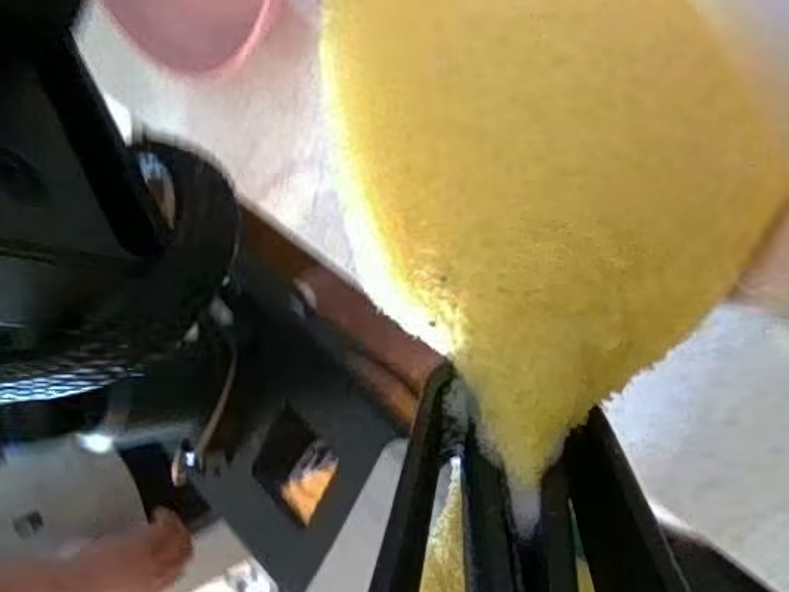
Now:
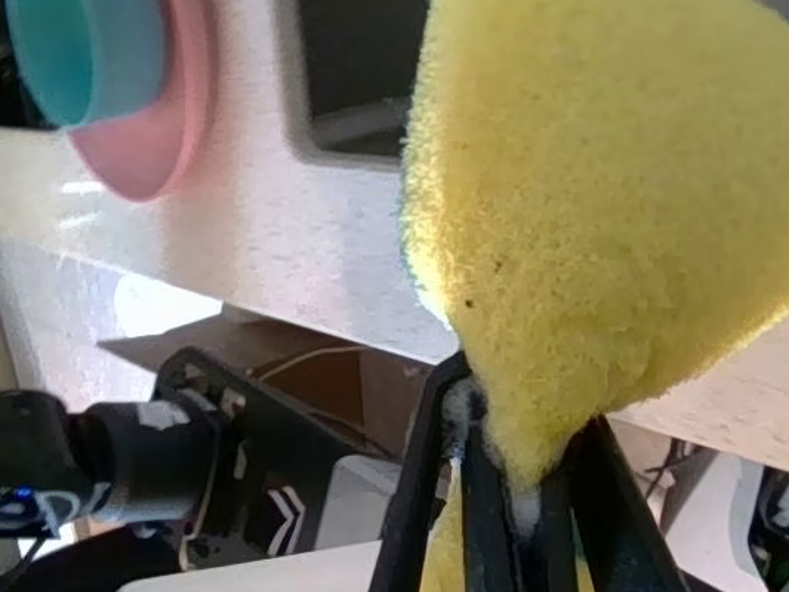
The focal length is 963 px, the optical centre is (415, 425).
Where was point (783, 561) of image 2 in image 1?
out of view
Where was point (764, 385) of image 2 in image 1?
out of view
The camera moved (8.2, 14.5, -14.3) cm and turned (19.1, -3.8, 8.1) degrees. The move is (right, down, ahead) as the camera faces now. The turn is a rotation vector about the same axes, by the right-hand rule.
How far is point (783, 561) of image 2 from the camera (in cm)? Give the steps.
Match in image 1: out of view, so can't triangulate
Depth ≈ 112.6 cm
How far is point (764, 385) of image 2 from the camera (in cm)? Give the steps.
Match in image 1: out of view, so can't triangulate
Depth ≈ 36.3 cm
